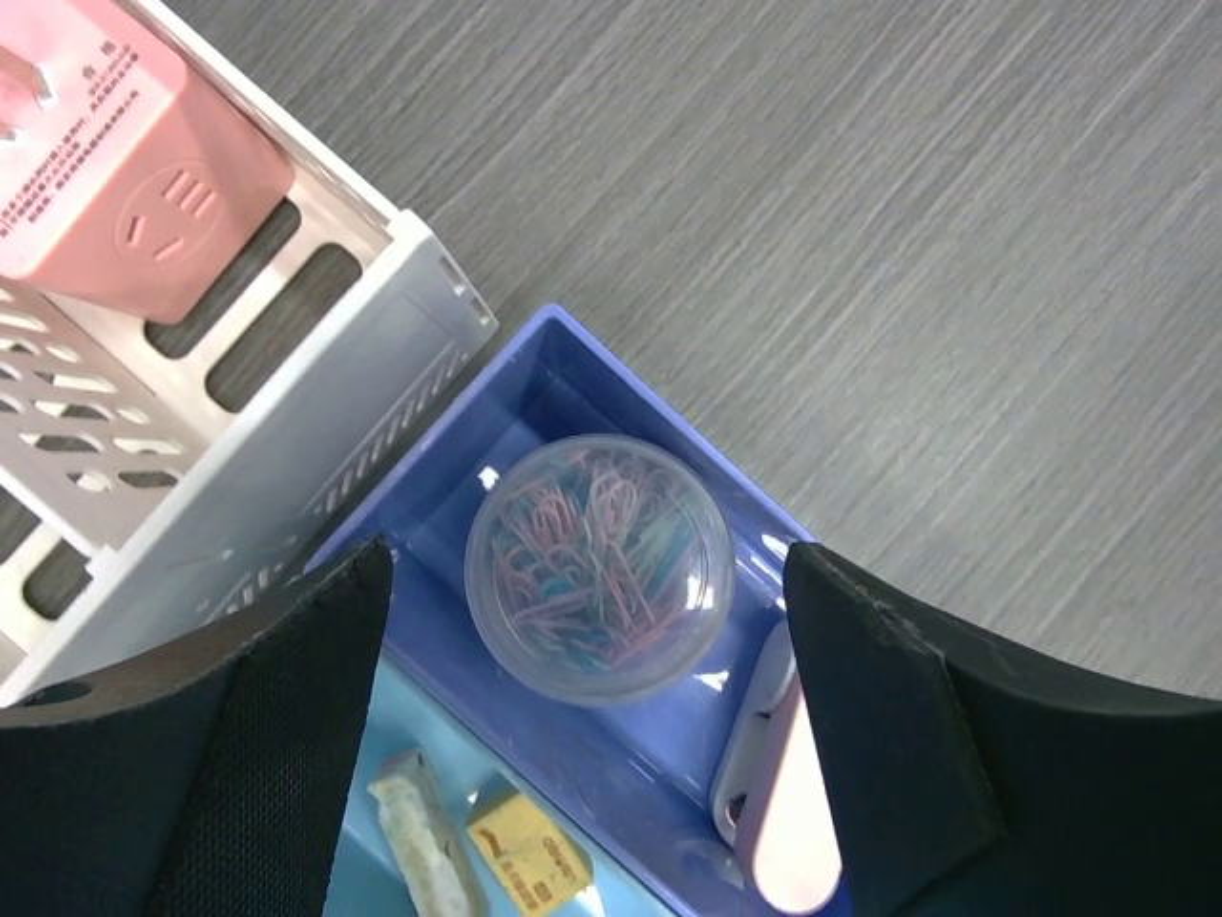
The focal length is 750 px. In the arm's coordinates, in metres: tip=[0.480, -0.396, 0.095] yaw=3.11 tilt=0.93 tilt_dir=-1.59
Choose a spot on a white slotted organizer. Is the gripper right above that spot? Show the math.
White slotted organizer: at (188, 501)
Where the gripper would land: (597, 546)
Error right in the picture ≈ -0.072 m
Error up in the picture ≈ 0.011 m
Picture right, in the arm's axes = (cos(yaw), sin(yaw)) = (cos(3.11), sin(3.11)) = (-1.000, 0.032)
Picture up, in the arm's axes = (-sin(yaw), cos(yaw)) = (-0.032, -1.000)
Move = error right × picture right + error up × picture up = -0.072 × (-1.000, 0.032) + 0.011 × (-0.032, -1.000) = (0.072, -0.013) m
New position = tip + move = (0.480, -0.396) + (0.072, -0.013) = (0.552, -0.409) m
Distance to move = √(0.072² + (-0.013)²) = 0.073 m
Lined up (within 0.02 m)? 0.073 ≥ 0.02, so no
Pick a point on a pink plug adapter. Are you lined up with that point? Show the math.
Pink plug adapter: at (138, 180)
Where the gripper would land: (597, 546)
Error right in the picture ≈ -0.102 m
Error up in the picture ≈ 0.081 m
Picture right, in the arm's axes = (cos(yaw), sin(yaw)) = (cos(3.11), sin(3.11)) = (-1.000, 0.032)
Picture up, in the arm's axes = (-sin(yaw), cos(yaw)) = (-0.032, -1.000)
Move = error right × picture right + error up × picture up = -0.102 × (-1.000, 0.032) + 0.081 × (-0.032, -1.000) = (0.099, -0.084) m
New position = tip + move = (0.480, -0.396) + (0.099, -0.084) = (0.579, -0.480) m
Distance to move = √(0.099² + (-0.084)²) = 0.130 m
Lined up (within 0.02 m)? 0.130 ≥ 0.02, so no
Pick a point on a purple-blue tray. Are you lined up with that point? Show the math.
Purple-blue tray: at (617, 778)
Where the gripper would land: (597, 546)
Error right in the picture ≈ 0.005 m
Error up in the picture ≈ -0.059 m
Picture right, in the arm's axes = (cos(yaw), sin(yaw)) = (cos(3.11), sin(3.11)) = (-1.000, 0.032)
Picture up, in the arm's axes = (-sin(yaw), cos(yaw)) = (-0.032, -1.000)
Move = error right × picture right + error up × picture up = 0.005 × (-1.000, 0.032) + (-0.059) × (-0.032, -1.000) = (-0.003, 0.059) m
New position = tip + move = (0.480, -0.396) + (-0.003, 0.059) = (0.477, -0.337) m
Distance to move = √((-0.003)² + 0.059²) = 0.059 m
Lined up (within 0.02 m)? 0.059 ≥ 0.02, so no
